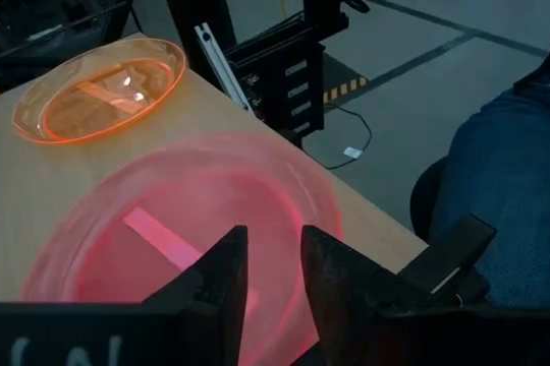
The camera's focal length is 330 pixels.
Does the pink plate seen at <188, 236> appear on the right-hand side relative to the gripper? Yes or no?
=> No.
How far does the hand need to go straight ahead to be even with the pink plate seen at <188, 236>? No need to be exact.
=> 7 cm.
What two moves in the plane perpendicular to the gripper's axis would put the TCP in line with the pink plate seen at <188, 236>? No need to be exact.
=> 4 cm to the left, then 3 cm down.
